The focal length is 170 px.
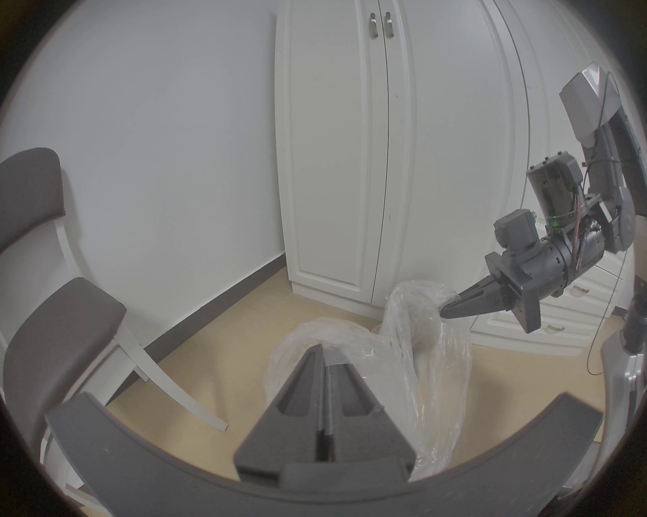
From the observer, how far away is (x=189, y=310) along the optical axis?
22.63 inches

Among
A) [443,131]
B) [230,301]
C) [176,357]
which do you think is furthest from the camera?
[230,301]

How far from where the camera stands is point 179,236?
1.635 ft

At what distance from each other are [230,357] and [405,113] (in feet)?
3.07

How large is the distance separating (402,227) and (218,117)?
2.595 feet

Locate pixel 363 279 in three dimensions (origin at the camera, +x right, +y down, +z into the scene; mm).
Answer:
(146, 75, 628)

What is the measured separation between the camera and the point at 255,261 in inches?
34.41

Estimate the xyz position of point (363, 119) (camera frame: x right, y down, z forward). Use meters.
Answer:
(0.112, -0.393, 0.403)

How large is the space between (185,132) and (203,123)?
8.5 centimetres

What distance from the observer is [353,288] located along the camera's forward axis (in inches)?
26.20

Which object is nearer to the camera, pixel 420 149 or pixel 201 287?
pixel 420 149

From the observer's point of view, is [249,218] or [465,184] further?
[249,218]

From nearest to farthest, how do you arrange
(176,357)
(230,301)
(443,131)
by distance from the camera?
1. (443,131)
2. (176,357)
3. (230,301)

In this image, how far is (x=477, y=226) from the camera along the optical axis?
1.248ft

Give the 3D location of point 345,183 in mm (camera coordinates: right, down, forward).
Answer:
(68, -235, 512)

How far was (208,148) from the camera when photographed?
0.51 m

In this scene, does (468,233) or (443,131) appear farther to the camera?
(468,233)

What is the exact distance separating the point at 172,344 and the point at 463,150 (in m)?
1.14

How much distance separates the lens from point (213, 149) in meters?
0.53

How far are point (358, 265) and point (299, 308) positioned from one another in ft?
1.14

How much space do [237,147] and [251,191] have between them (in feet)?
0.69

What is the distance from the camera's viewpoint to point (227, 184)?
0.63m

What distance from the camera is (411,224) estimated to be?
0.47m
